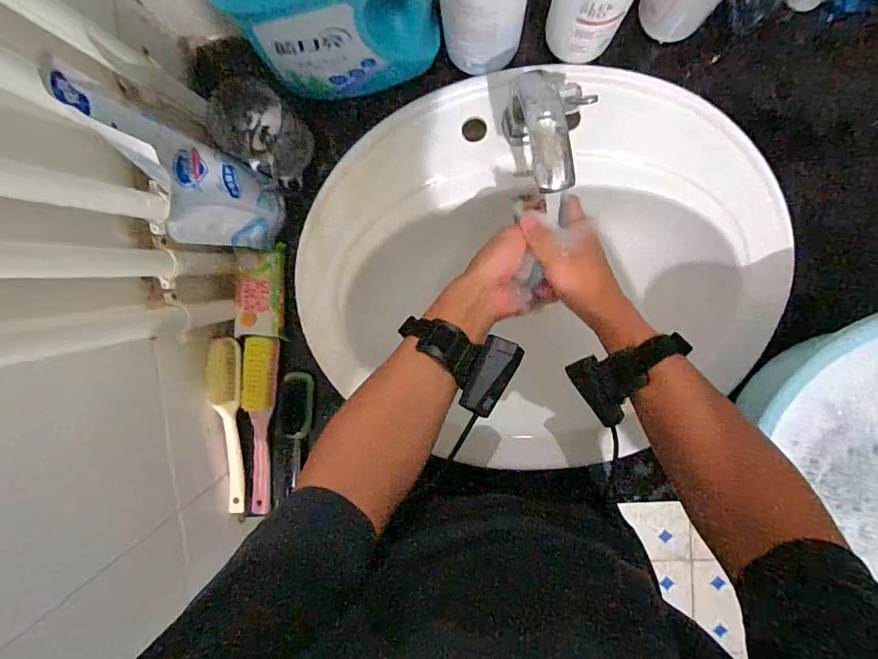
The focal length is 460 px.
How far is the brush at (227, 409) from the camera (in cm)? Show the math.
Edges: (222, 337), (228, 513)
Real size across the view ≈ 21.7 cm
Size in pixels = √((228 − 222)² + (513 − 337)²) = 176 px
Depth = focal length × real size / size in pixels = 460 × 21.7 / 176 = 56.7 cm
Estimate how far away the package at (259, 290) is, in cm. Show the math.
Edges: (279, 243), (277, 338)
Real size across the view ≈ 11.2 cm
Size in pixels = √((279 − 277)² + (338 − 243)²) = 95 px
Depth = focal length × real size / size in pixels = 460 × 11.2 / 95 = 54.2 cm
